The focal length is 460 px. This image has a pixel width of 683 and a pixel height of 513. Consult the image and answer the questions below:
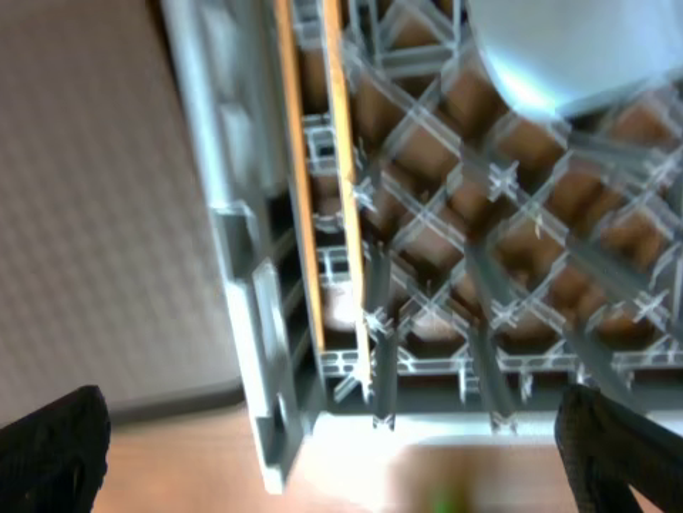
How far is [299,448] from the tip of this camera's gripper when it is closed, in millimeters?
169

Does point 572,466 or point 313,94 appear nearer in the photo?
point 572,466

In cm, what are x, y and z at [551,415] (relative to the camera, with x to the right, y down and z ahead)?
(12.3, 9.3, 27.6)

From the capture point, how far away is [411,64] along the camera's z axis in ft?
0.781

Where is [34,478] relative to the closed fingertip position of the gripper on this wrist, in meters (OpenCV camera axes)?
(-0.045, 0.001, -0.024)

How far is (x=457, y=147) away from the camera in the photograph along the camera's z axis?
0.250m

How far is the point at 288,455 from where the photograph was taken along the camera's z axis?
23.2cm

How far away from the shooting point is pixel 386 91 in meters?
0.243

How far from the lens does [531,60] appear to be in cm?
15.8

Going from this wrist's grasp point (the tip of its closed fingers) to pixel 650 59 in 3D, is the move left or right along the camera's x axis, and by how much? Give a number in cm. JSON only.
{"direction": "right", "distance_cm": 11.2}

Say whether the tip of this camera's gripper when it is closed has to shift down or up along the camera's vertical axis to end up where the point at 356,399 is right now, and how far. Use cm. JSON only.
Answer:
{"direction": "down", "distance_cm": 5.8}

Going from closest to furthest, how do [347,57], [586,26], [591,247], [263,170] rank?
[586,26] < [263,170] < [347,57] < [591,247]

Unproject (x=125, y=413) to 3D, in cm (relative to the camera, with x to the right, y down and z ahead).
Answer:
(-16.3, 11.9, 34.1)

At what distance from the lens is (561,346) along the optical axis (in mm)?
276

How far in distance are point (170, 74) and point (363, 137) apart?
118mm

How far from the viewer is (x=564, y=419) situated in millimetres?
95

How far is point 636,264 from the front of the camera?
26.6 cm

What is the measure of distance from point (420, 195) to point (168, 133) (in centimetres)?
15.4

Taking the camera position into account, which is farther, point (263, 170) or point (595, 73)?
point (263, 170)

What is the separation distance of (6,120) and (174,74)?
0.120 meters

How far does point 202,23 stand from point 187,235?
0.153 metres

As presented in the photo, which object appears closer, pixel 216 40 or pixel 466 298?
pixel 216 40

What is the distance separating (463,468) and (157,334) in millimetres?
231

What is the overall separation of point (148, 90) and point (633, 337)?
1.053 ft

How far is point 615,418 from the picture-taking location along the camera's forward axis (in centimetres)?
8.0

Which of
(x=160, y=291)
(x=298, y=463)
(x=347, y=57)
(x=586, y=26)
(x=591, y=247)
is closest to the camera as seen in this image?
(x=586, y=26)

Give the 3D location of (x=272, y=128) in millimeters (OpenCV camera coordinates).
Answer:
(-35, -64, 230)
